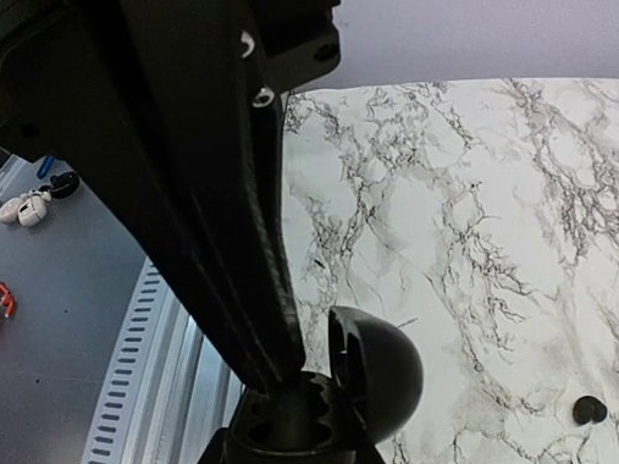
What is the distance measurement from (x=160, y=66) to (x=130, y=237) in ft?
1.410

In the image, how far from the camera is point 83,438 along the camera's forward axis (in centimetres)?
28.1

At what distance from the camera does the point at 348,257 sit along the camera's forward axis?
378mm

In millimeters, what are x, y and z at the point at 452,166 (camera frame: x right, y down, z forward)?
(158, -72, 445)

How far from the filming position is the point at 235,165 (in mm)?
64

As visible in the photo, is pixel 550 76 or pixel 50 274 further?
pixel 550 76

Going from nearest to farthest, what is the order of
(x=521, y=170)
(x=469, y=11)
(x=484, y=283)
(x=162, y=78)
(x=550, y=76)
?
(x=162, y=78)
(x=484, y=283)
(x=521, y=170)
(x=469, y=11)
(x=550, y=76)

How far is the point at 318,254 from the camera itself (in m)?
0.385

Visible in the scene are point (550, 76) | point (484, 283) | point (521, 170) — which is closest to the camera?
point (484, 283)

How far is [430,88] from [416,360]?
58.3 centimetres

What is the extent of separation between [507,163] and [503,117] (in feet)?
0.334

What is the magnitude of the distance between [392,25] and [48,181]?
60.1 centimetres

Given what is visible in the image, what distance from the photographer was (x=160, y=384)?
31.3cm

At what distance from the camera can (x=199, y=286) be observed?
6.7cm

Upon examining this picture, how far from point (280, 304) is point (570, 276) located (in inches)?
13.53

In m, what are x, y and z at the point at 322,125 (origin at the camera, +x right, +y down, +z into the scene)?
(0.018, -0.141, 0.546)

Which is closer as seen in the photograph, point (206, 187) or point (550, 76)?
point (206, 187)

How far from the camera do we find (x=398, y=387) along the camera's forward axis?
0.064m

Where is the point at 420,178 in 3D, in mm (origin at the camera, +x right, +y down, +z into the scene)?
(119, -57, 439)

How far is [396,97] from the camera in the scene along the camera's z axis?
574 millimetres

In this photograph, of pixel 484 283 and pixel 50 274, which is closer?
pixel 484 283

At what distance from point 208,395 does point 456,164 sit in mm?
345

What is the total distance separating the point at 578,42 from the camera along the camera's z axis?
0.577 metres
